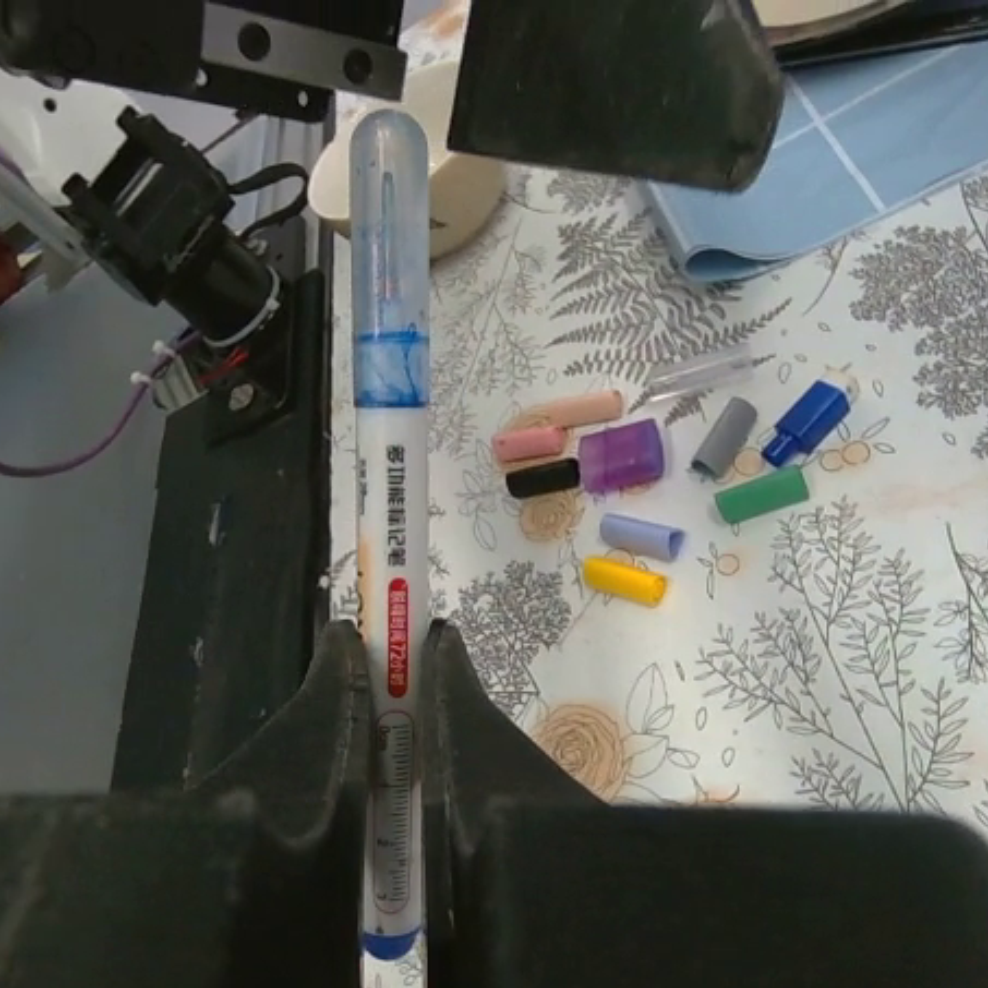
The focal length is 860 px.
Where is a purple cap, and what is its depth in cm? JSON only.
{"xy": [620, 456], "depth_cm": 33.7}
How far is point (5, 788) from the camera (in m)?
0.48
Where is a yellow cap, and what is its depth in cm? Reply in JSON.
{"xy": [620, 579], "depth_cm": 31.7}
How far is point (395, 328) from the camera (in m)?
0.12
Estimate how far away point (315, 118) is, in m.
0.16
